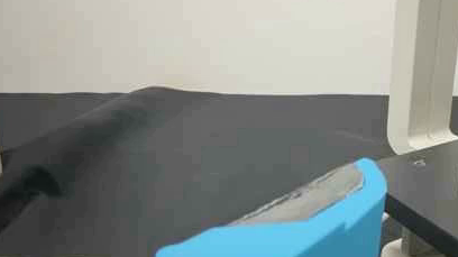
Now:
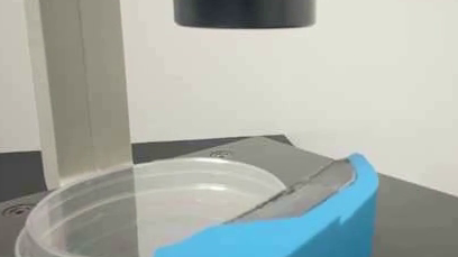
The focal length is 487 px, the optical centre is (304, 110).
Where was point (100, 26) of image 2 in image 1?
[448, 38]
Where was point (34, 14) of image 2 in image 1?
[412, 25]
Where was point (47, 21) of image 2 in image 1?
[421, 32]
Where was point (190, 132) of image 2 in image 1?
hidden
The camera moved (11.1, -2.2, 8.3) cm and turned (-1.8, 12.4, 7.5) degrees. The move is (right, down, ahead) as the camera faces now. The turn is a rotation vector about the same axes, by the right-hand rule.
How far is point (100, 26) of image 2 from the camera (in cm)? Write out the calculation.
In image 1: (448, 38)
Lens distortion: small
With the camera's turn undone = (448, 38) rotated by (1.8, -12.4, -7.5) degrees = (328, 14)
Parallax in x = 328 - 100 = 228 px
Pixels from centre = 328 - 304 = 24 px
Depth = (focal length · move right - pixels from centre · move ahead) / parallax = (487 · 11.1 - 24 · 8.3) / 228 = (5405.7 - 199.2) / 228 = 5206.5 / 228 = 22.8 cm
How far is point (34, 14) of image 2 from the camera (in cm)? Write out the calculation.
In image 1: (412, 25)
Lens distortion: small
With the camera's turn undone = (412, 25) rotated by (1.8, -12.4, -7.5) degrees = (293, 5)
Parallax in x = 293 - 34 = 259 px
Pixels from centre = 293 - 304 = -11 px
Depth = (focal length · move right - pixels from centre · move ahead) / parallax = (487 · 11.1 - (-11) · 8.3) / 259 = (5405.7 - (-91.3)) / 259 = 5497 / 259 = 21.2 cm
